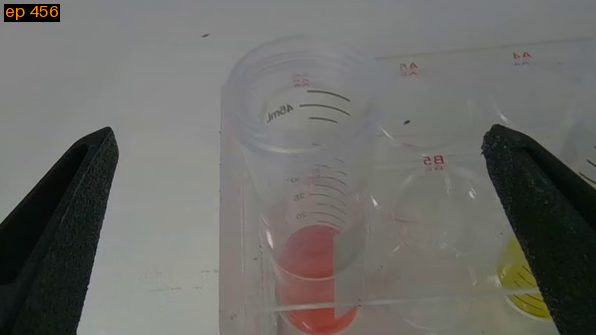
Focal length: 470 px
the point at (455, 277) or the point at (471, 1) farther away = point at (471, 1)
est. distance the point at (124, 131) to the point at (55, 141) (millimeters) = 37
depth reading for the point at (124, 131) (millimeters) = 239
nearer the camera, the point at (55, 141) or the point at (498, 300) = point at (498, 300)
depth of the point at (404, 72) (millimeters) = 250
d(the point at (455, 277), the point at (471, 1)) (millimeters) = 165
